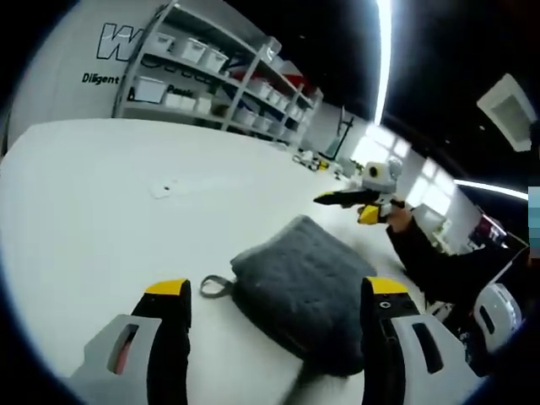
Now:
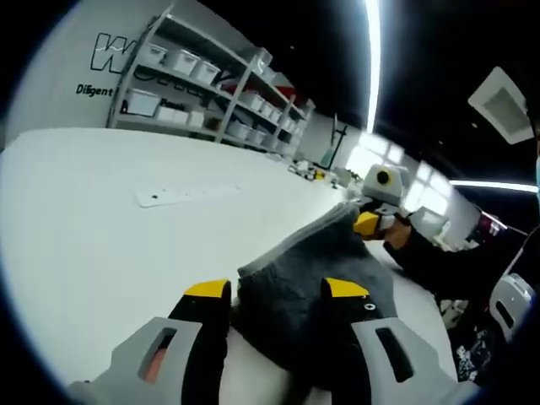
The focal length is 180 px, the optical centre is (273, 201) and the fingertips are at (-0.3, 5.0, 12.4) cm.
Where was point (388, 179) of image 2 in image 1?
[377, 173]
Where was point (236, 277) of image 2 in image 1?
[229, 268]
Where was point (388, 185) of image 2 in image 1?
[377, 178]
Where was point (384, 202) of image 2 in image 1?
[380, 193]
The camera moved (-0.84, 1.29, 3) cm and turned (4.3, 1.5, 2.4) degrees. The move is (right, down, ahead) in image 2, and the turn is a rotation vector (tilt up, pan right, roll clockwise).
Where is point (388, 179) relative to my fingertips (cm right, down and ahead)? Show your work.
In image 1: (377, 173)
Lens distortion: too large to triangulate
Depth ≈ 26.6 cm
Right of the camera ≈ 20.2 cm
Down from the camera ≈ -4.0 cm
Offset = (right, down, depth) - fingertips = (20.2, -4.0, 26.6) - (-0.3, 5.0, 12.4) = (20.5, -9.0, 14.2) cm
If I closed now, would that point be between the fingertips? no
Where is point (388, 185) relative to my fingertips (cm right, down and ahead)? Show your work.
In image 1: (377, 178)
Lens distortion: too large to triangulate
Depth ≈ 26.7 cm
Right of the camera ≈ 20.2 cm
Down from the camera ≈ -2.9 cm
Offset = (right, down, depth) - fingertips = (20.2, -2.9, 26.7) - (-0.3, 5.0, 12.4) = (20.5, -7.9, 14.3) cm
If I closed now, would that point be between the fingertips? no
